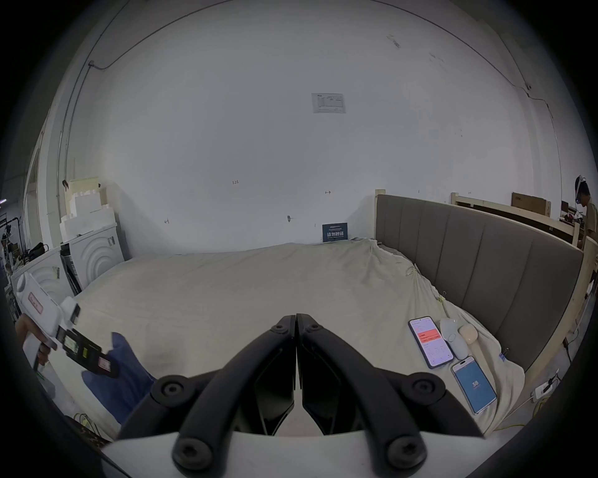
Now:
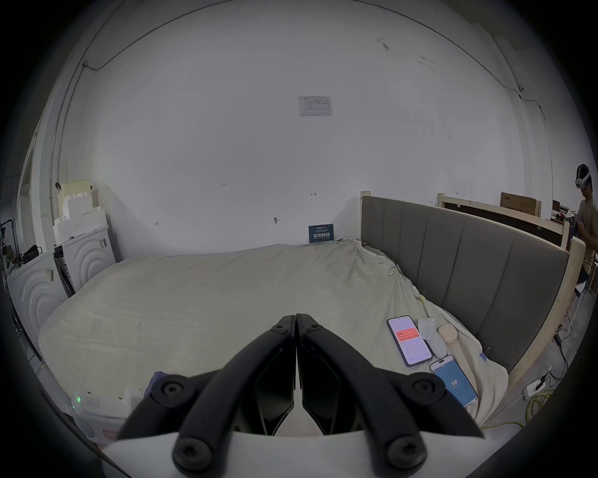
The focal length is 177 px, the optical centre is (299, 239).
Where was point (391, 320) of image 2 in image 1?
[413, 321]
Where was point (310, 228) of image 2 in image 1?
[324, 226]
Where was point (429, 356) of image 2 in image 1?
[451, 357]
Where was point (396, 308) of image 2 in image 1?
[416, 309]
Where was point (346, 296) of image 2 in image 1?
[365, 297]
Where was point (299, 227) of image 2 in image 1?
[312, 225]
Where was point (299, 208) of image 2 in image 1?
[313, 207]
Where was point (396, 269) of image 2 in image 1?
[414, 269]
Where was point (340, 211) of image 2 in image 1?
[355, 209]
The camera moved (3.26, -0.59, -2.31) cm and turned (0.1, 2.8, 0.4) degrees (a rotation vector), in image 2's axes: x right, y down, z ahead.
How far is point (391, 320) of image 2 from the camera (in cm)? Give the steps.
In image 1: (413, 321)
Lens distortion: too large to triangulate
Depth: about 42.9 cm
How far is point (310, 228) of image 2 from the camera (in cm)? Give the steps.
In image 1: (324, 226)
Lens distortion: small
Corrected for the turn = (324, 226) rotated by (-0.1, -2.8, -0.4) degrees = (315, 226)
Disparity in x = 315 - 310 = 5 px, too small to triangulate
Depth: about 123.0 cm
